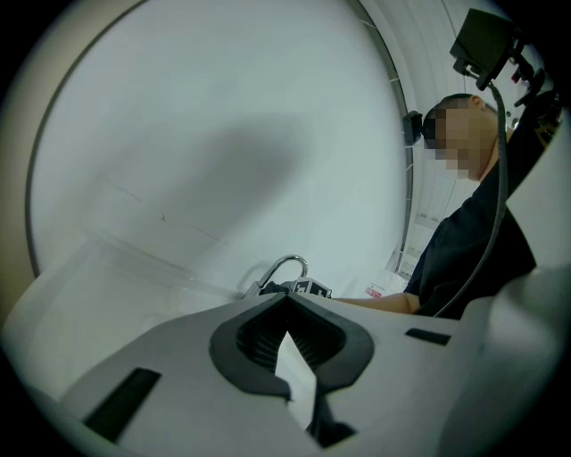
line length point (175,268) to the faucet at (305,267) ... 415 millimetres
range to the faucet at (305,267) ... 474 millimetres
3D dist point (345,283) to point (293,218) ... 833 millimetres
